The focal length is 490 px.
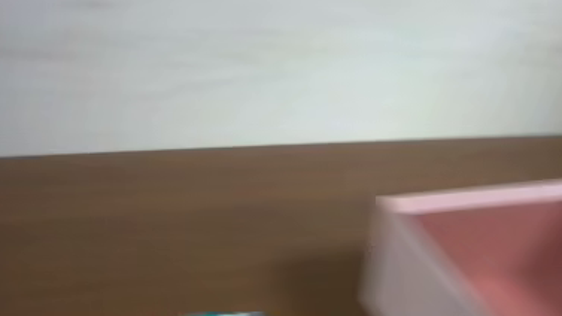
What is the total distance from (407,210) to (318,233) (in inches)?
5.52

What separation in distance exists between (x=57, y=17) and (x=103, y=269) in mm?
289

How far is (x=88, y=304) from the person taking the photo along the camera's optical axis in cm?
36.2

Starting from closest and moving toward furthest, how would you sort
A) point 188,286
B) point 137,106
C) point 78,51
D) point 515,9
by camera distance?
point 188,286 → point 78,51 → point 137,106 → point 515,9

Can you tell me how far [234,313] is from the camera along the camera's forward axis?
0.356 m

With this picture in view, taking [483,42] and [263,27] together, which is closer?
[263,27]

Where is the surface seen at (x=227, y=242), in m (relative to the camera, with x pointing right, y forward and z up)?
(-0.048, 0.444, -0.077)

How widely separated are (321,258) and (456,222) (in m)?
0.127

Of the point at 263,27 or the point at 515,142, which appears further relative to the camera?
the point at 515,142

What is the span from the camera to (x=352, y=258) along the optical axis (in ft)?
1.396

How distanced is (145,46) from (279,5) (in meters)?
0.160

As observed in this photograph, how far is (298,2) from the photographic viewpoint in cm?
58.6

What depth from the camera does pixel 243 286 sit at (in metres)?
0.386

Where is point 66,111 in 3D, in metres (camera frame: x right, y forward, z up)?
(-0.242, 0.583, 0.052)

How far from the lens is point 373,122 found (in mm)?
675

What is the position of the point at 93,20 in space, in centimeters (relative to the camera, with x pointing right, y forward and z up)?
(-19.8, 55.0, 14.6)

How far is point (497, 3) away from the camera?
2.096ft

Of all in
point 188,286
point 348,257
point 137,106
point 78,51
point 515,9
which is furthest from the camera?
point 515,9

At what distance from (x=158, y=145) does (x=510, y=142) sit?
20.01 inches

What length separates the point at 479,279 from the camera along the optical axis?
390 millimetres

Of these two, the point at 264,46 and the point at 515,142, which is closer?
the point at 264,46

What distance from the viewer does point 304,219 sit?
48.5 centimetres

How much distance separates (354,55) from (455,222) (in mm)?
331
